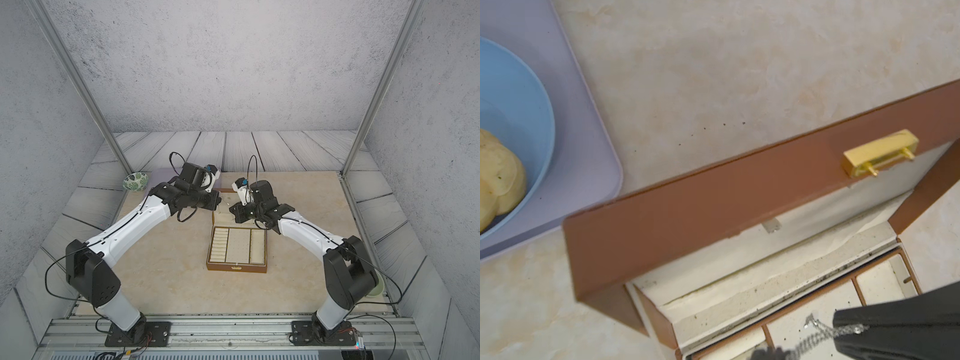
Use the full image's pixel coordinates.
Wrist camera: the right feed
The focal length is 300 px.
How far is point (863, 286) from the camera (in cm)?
27.8
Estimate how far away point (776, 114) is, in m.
0.36
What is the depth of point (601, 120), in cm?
30.4
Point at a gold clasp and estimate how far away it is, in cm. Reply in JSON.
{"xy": [881, 154], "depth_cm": 11.7}
